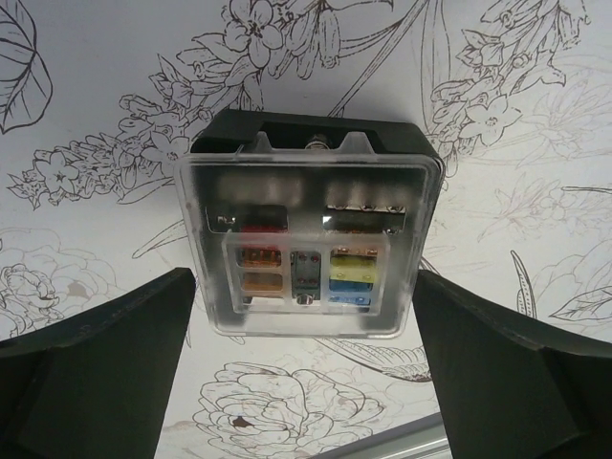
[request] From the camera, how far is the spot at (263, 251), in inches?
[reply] 5.3 inches.
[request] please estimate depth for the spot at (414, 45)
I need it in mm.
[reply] 133 millimetres.
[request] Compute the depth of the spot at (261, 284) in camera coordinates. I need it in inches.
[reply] 5.7 inches.
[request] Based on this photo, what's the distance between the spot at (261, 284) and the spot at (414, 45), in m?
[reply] 0.104 metres.
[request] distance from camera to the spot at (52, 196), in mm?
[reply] 173 millimetres.
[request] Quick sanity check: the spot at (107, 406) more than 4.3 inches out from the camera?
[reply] No.
